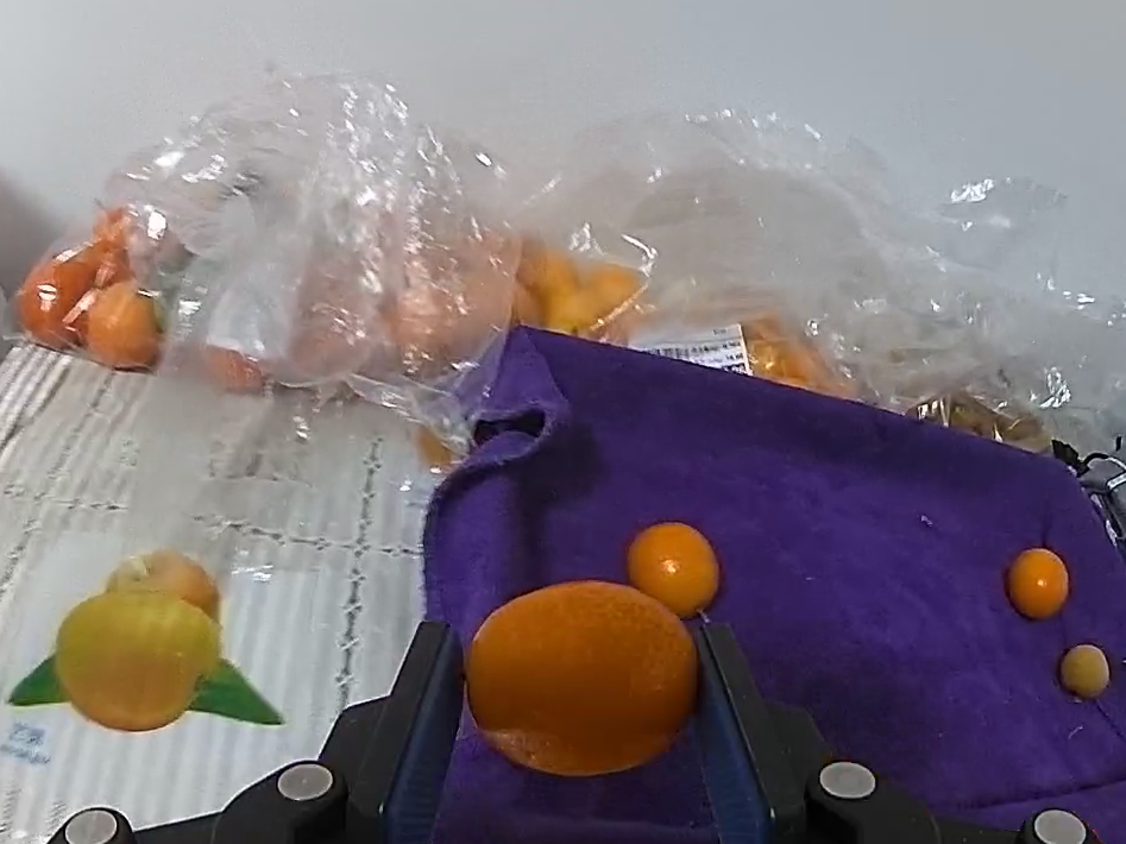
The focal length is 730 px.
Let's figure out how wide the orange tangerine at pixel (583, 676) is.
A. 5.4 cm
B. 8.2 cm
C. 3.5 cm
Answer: C
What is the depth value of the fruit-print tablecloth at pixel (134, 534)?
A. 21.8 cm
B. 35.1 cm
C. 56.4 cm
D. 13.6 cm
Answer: A
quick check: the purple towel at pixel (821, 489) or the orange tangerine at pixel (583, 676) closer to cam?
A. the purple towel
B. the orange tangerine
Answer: B
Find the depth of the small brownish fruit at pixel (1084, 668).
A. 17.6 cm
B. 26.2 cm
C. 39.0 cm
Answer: B
